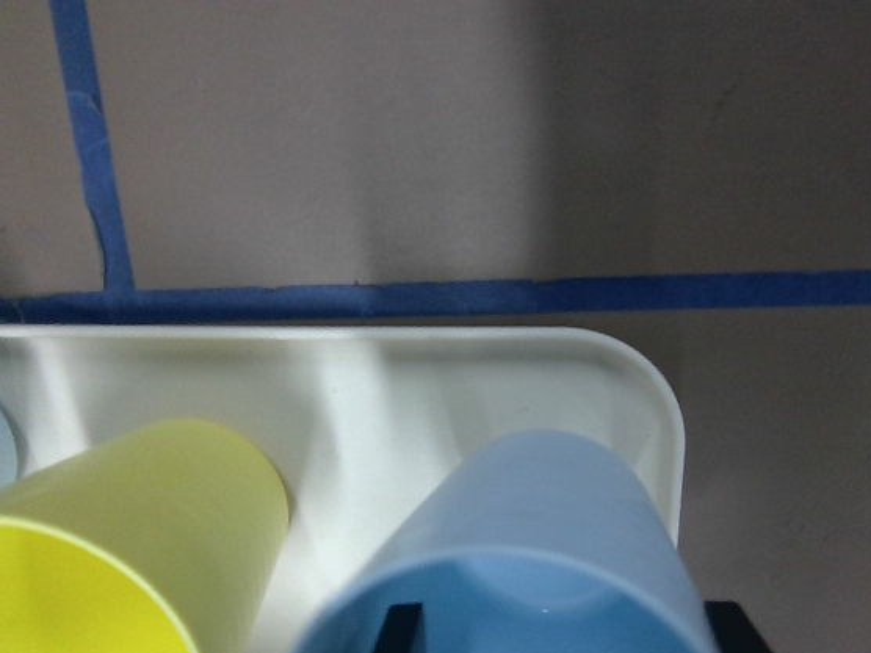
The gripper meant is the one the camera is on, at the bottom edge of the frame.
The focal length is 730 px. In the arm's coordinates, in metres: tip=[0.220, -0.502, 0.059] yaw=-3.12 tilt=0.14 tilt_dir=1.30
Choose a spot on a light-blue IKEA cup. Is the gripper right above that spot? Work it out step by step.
Light-blue IKEA cup: pixel (569, 641)
Spot straight below the gripper: (557, 555)
Error right in the image: about 0.003 m
Error up in the image: about -0.015 m
Image right, in the arm's axes = (cos(yaw), sin(yaw)) = (cos(-3.12), sin(-3.12)) = (-1.000, -0.022)
Image up, in the arm's axes = (-sin(yaw), cos(yaw)) = (0.022, -1.000)
Move = error right * image right + error up * image up = 0.003 * (-1.000, -0.022) + (-0.015) * (0.022, -1.000) = (-0.003, 0.015) m
New position = tip + move = (0.220, -0.502) + (-0.003, 0.015) = (0.217, -0.487) m
Length of the move = sqrt((-0.003)^2 + 0.015^2) = 0.015 m
Lined up (within 0.02 m)? 0.015 < 0.02, so yes
